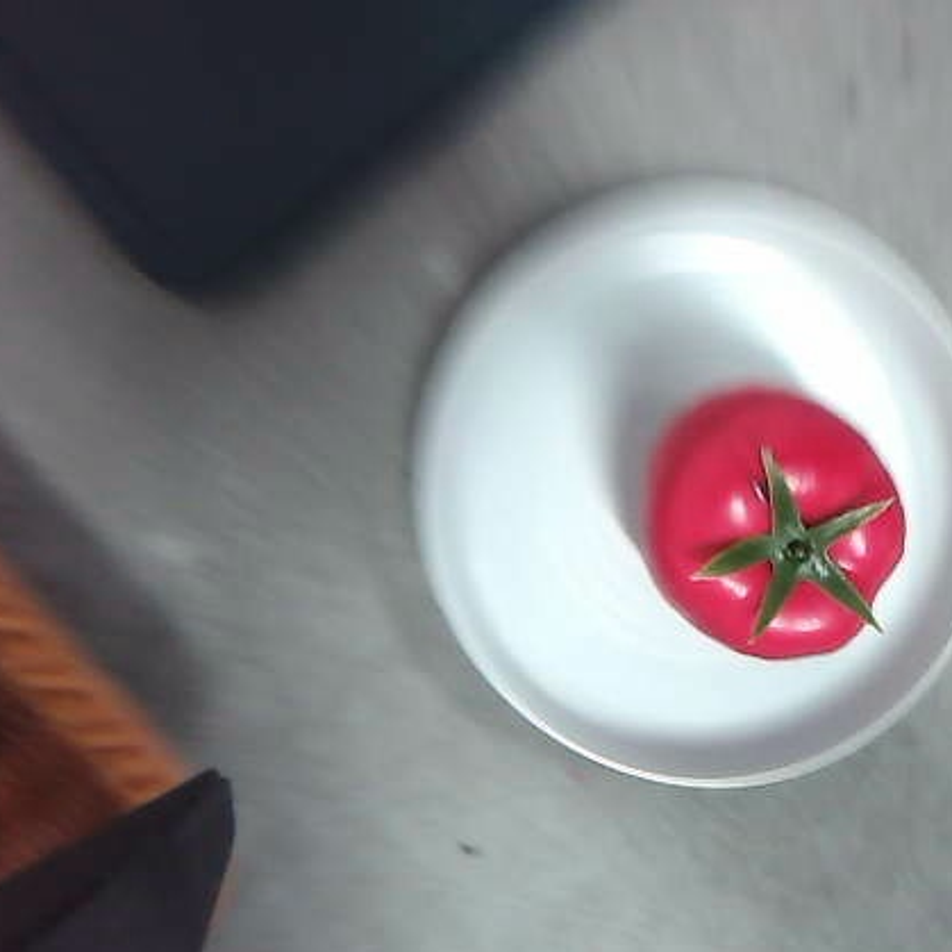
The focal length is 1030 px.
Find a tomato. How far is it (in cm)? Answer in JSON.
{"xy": [775, 516], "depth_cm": 28.1}
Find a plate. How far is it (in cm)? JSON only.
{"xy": [671, 294], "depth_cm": 33.6}
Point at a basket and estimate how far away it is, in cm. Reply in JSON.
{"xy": [110, 760], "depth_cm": 27.2}
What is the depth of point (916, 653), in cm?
34.0
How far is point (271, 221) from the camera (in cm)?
32.6
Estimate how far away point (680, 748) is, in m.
0.341
